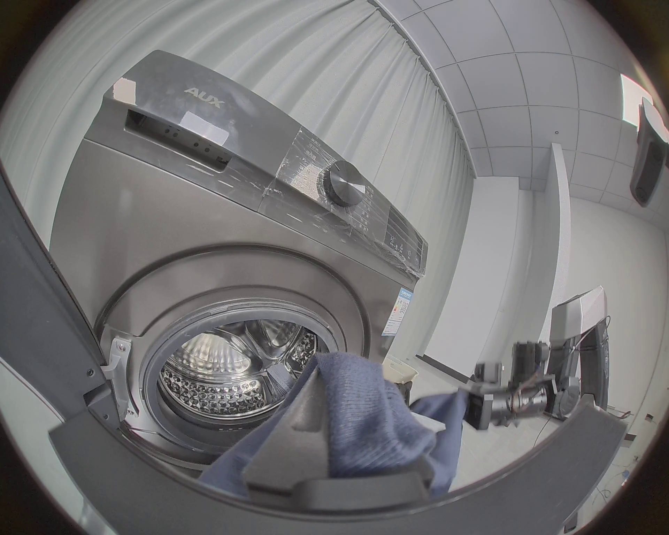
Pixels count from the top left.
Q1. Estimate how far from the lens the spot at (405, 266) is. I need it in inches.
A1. 13.4 inches

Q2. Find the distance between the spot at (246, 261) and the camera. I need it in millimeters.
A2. 188 millimeters

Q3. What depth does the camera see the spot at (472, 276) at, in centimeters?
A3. 196.3 centimeters

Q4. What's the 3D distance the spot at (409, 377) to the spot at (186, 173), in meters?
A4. 1.143 meters

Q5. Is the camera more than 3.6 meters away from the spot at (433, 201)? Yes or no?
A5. no

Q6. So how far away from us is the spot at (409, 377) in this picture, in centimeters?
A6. 84.8 centimeters

